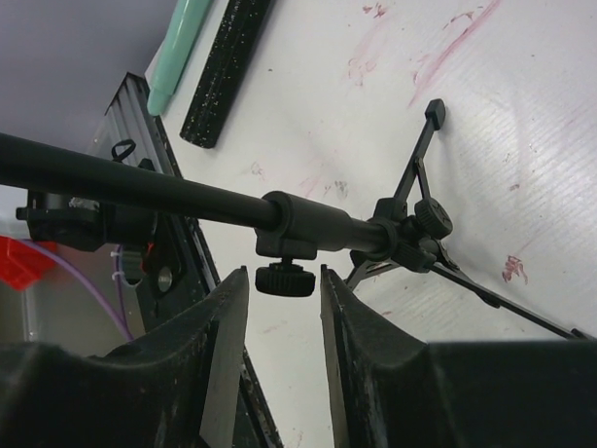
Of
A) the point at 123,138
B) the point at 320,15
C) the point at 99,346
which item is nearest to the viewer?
the point at 320,15

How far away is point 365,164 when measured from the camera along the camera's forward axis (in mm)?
305

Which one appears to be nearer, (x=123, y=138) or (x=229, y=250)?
(x=229, y=250)

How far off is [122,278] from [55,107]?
12.74 inches

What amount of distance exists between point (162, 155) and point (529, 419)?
0.550 m

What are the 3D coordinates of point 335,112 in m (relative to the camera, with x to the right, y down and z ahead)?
(0.033, -0.097, 0.332)

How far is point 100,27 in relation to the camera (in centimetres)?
56.8

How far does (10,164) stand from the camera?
7.8 cm

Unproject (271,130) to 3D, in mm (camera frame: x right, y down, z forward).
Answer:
(-27, -93, 384)

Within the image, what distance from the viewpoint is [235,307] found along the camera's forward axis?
0.113 m

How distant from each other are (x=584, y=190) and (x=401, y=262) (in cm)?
11.4

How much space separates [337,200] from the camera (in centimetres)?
31.7

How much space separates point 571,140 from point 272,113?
0.846ft

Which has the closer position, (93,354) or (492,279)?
(492,279)

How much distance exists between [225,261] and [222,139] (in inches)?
5.49

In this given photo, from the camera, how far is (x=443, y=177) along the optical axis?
26.1 cm

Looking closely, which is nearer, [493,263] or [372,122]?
[493,263]

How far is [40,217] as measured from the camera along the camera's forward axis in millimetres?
378

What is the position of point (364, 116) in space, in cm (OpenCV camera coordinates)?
(5.4, -8.8, 31.2)

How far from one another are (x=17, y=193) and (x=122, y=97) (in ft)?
1.044

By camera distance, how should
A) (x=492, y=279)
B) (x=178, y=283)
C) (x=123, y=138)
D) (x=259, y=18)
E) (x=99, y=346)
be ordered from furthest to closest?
(x=123, y=138) → (x=99, y=346) → (x=178, y=283) → (x=259, y=18) → (x=492, y=279)

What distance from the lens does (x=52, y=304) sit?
0.723 m

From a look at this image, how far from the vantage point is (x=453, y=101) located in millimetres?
264
